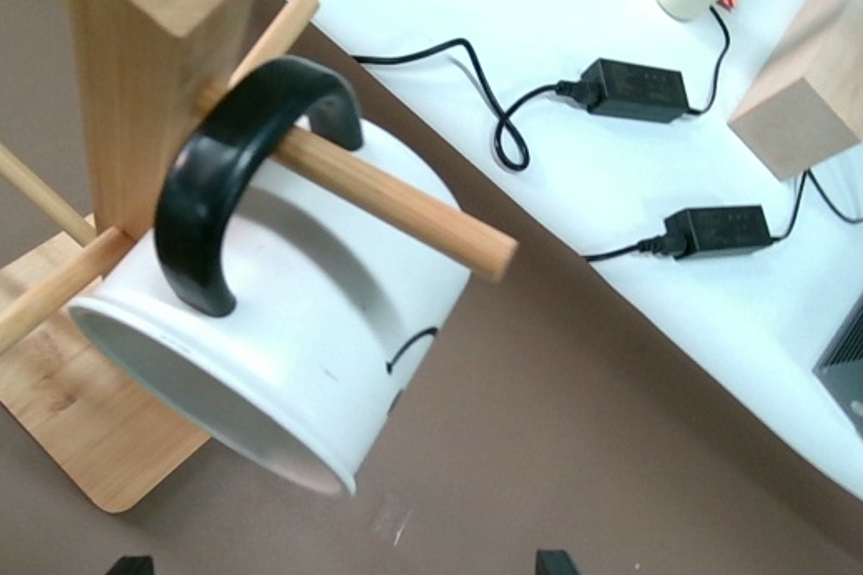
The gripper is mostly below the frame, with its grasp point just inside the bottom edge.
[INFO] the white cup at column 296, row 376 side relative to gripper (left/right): left
